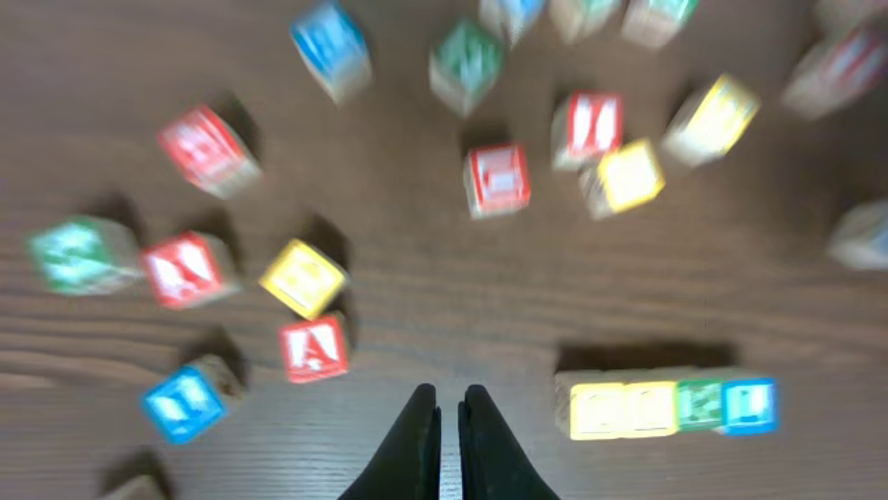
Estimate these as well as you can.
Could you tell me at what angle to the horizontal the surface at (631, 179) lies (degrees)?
Approximately 1°
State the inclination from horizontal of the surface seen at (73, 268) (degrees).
Approximately 3°
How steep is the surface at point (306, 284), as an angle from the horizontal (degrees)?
Approximately 3°
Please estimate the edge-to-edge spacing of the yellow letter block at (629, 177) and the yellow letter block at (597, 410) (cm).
Approximately 10 centimeters
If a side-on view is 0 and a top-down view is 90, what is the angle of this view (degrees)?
Approximately 84°
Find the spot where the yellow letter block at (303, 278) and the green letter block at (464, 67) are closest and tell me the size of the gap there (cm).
Approximately 11 centimeters
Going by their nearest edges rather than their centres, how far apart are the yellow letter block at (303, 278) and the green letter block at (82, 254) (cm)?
Approximately 7 centimeters
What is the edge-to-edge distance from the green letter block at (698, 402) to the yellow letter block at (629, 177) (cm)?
Approximately 10 centimeters
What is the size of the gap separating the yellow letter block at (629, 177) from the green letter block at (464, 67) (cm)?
Approximately 7 centimeters
